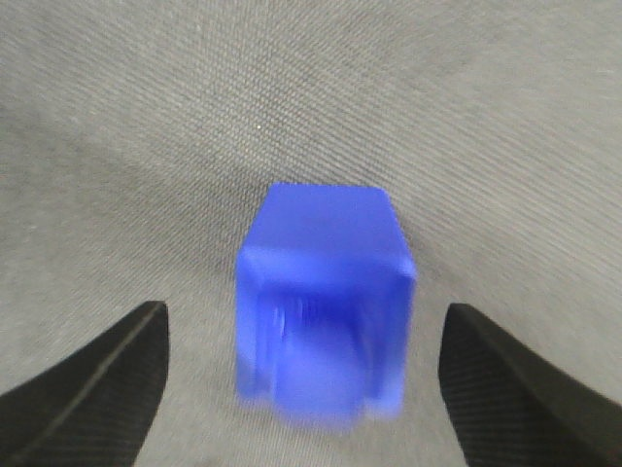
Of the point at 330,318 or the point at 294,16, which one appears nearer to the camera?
the point at 330,318

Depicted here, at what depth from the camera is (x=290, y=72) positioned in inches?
7.04

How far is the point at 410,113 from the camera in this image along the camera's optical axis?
0.180 metres

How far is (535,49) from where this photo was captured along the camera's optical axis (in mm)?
172

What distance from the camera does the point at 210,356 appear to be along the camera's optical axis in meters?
0.215

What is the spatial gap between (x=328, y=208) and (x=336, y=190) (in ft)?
0.076

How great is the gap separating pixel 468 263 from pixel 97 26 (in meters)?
0.168

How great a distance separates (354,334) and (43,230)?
0.148 m

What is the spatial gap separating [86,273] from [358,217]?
12.5cm

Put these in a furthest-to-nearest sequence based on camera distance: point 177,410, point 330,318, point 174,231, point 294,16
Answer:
point 177,410
point 174,231
point 294,16
point 330,318

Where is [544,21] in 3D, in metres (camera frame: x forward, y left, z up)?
(0.170, -0.082, 0.068)

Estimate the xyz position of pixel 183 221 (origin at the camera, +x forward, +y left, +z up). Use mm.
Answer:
(197, 52, -2)

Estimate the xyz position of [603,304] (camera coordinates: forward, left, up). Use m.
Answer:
(0.197, -0.119, -0.035)

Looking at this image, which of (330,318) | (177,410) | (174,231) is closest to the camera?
(330,318)

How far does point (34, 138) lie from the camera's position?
0.190 meters

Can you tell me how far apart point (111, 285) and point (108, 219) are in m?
0.030

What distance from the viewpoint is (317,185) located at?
0.614ft

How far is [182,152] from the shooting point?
7.45 inches

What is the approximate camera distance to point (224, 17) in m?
0.175

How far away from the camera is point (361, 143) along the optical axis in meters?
0.184

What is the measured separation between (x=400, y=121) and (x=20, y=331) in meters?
0.188

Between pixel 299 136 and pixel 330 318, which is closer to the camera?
pixel 330 318
